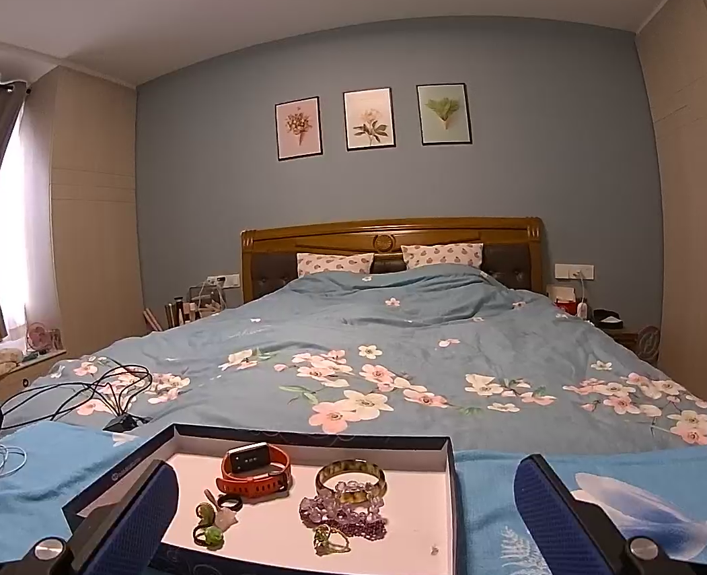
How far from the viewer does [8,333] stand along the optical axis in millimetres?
1943

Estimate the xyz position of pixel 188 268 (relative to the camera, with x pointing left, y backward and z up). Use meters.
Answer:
(1.162, -2.775, 0.155)

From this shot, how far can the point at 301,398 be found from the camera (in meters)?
0.67

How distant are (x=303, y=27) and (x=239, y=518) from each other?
2839 mm

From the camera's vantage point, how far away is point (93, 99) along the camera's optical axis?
7.558ft

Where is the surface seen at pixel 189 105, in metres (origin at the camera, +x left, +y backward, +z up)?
(1.172, -2.661, 1.373)

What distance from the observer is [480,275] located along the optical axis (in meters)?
2.00

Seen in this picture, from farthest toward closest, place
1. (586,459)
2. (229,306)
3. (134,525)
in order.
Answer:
(229,306) > (586,459) > (134,525)

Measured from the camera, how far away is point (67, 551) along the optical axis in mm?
54

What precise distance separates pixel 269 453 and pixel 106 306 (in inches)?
105.63

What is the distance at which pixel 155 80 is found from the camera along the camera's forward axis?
2706 millimetres

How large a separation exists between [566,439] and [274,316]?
127.6cm

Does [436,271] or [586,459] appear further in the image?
[436,271]

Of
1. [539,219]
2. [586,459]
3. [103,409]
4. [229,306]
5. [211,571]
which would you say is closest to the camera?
[211,571]

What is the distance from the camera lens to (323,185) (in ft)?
8.22

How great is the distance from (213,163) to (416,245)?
1486 mm

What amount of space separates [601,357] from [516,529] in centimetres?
88.7

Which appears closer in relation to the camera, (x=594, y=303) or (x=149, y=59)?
(x=594, y=303)

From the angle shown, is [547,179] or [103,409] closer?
[103,409]

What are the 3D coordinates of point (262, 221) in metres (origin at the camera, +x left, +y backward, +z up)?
(0.580, -2.613, 0.437)

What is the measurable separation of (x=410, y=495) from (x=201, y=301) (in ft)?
8.53

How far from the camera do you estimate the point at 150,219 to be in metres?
2.82

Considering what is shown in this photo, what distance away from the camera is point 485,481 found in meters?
0.32
